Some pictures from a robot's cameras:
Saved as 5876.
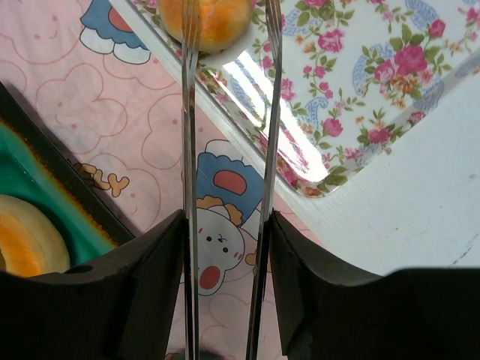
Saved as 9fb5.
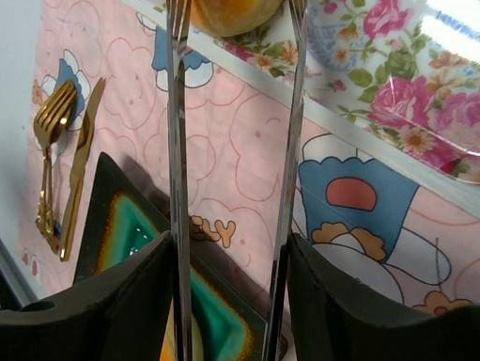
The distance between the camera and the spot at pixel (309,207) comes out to 20.5 cm.
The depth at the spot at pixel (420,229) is 16.8 cm.
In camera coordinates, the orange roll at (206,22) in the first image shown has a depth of 19.8 cm.
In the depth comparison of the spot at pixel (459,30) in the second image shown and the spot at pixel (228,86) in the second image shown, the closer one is the spot at pixel (459,30) in the second image shown.
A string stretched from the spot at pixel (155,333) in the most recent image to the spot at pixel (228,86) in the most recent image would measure 16.4 cm.
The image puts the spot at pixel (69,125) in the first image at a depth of 24.1 cm.
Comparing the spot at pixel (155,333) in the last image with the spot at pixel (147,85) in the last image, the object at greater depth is the spot at pixel (147,85) in the last image.
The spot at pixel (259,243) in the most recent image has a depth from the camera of 23.1 cm.
